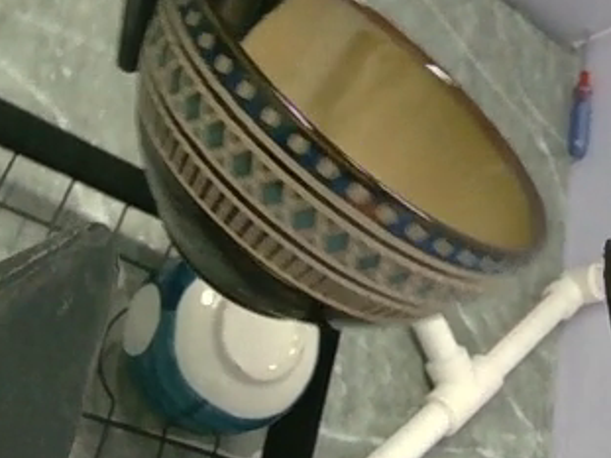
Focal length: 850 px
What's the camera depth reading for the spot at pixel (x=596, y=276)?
~759 millimetres
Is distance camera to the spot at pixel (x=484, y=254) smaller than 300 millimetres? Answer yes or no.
yes
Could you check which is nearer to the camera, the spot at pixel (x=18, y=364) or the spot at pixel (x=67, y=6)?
the spot at pixel (x=18, y=364)
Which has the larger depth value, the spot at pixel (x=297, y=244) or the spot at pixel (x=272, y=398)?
the spot at pixel (x=272, y=398)
